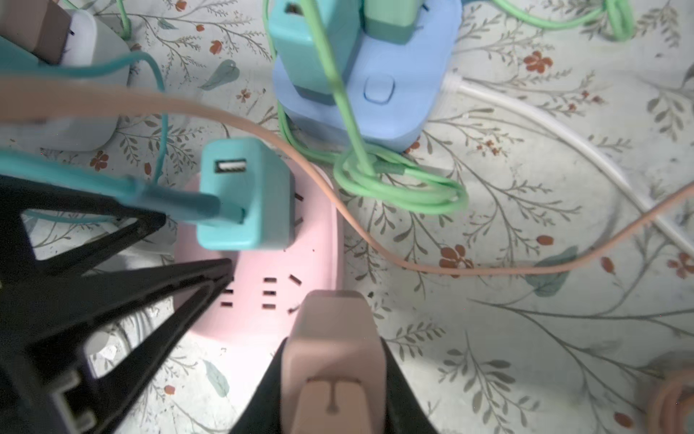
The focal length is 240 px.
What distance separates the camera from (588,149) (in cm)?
13.4

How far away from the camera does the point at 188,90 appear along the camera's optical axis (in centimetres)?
19.4

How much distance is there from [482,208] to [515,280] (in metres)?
0.041

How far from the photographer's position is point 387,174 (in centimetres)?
15.8

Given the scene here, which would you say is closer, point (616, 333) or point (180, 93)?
point (616, 333)

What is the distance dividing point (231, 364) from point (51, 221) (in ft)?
0.627

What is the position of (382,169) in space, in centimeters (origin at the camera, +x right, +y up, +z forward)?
(2.9, 2.4, 14.8)

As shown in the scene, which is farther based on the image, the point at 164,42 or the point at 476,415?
the point at 164,42

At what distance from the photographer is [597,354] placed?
0.415 ft

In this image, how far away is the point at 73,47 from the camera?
179 mm

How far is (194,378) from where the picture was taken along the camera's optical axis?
16.2cm

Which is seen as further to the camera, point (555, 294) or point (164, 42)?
point (164, 42)

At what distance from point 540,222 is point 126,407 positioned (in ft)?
0.700

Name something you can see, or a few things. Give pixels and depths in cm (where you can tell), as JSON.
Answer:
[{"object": "white cord", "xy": [563, 131]}, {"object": "pink socket", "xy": [258, 319], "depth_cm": 12.8}, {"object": "blue socket", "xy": [378, 101], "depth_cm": 13.3}, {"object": "beige-pink plug", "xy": [333, 330]}, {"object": "orange cable", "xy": [488, 272]}, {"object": "grey-white adapter", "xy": [106, 129], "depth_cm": 19.2}]

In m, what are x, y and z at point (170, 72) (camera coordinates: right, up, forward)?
(-0.135, 0.107, 0.199)

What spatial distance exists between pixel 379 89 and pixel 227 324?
14.5 centimetres

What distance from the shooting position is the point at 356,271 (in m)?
0.154

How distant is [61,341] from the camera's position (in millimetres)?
67
